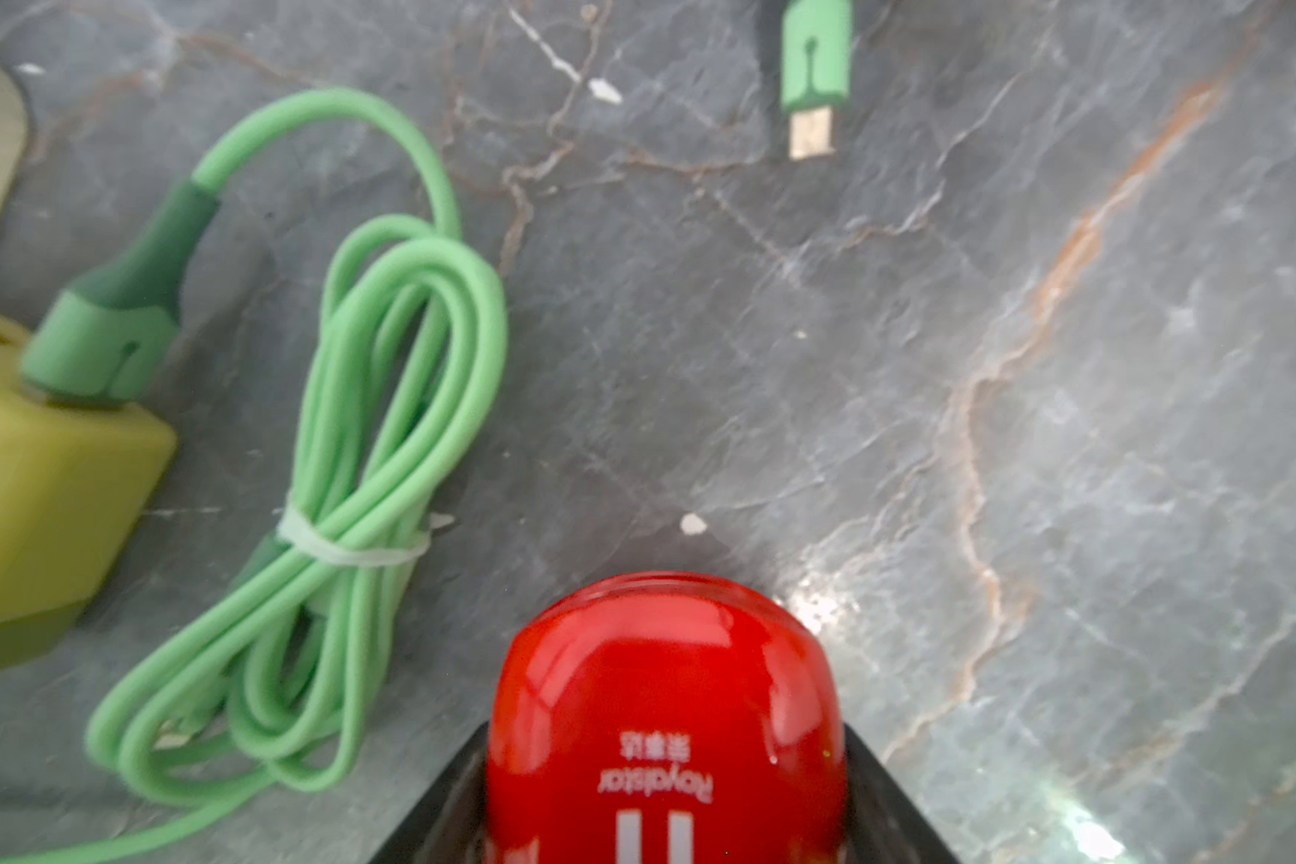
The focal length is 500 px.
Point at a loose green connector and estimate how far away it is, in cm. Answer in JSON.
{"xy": [815, 79], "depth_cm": 8.9}
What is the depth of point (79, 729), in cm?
9.7
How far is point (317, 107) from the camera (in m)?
0.09
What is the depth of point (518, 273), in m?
0.10
